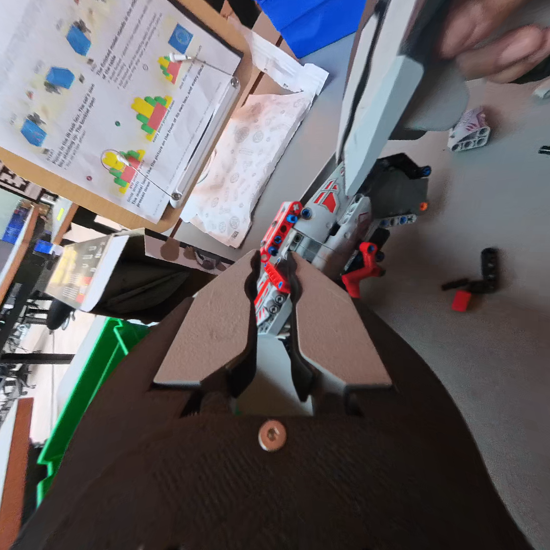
Q: Distance, pixel 388,23 to pixel 210,55, in mm?
A: about 336 millimeters
Q: Distance, pixel 522,59 to pixel 468,239, in mm?
A: about 105 millimeters
Q: Distance, pixel 13,280 to pixel 168,33, in mm?
A: about 1822 millimeters
Q: How far from the camera would you say pixel 388,23 is, in mm?
A: about 114 millimeters
